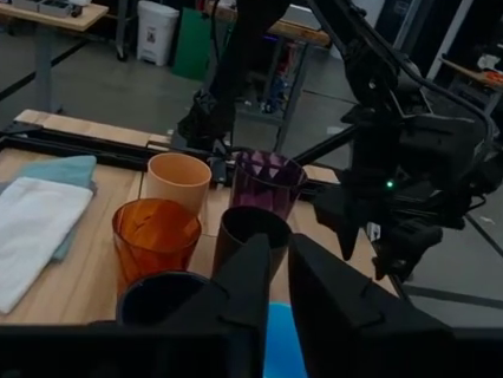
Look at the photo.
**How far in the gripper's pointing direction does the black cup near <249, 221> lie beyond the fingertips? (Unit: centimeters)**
About 29.5 centimeters.

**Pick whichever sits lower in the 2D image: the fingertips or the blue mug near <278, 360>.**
The blue mug near <278, 360>.

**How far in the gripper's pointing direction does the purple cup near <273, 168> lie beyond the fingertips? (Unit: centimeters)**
About 38.6 centimeters.

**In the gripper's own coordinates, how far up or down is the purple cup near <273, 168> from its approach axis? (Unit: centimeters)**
Down: 9.1 centimeters.

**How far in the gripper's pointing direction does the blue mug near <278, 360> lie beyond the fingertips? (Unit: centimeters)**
About 19.8 centimeters.

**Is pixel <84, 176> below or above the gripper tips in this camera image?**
Above.

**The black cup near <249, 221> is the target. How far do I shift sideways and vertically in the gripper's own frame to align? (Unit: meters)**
Left: 0.012 meters; down: 0.125 meters.

